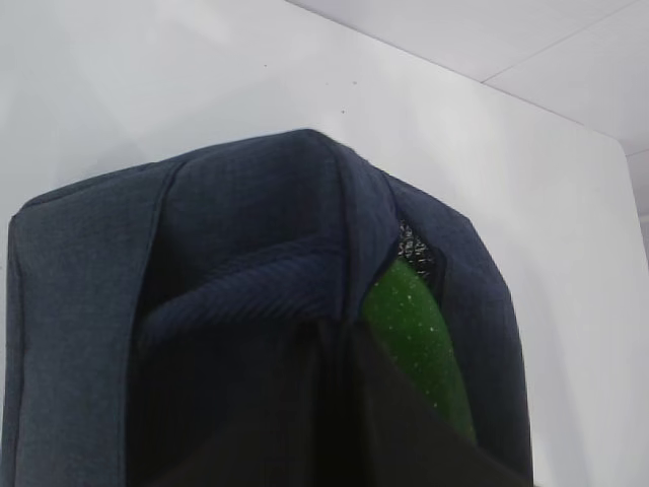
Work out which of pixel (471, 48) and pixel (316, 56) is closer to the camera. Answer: The nearer one is pixel (316, 56).
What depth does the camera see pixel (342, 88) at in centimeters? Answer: Approximately 43.6 centimeters.
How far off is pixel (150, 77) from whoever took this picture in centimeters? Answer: That's 33.4 centimeters.
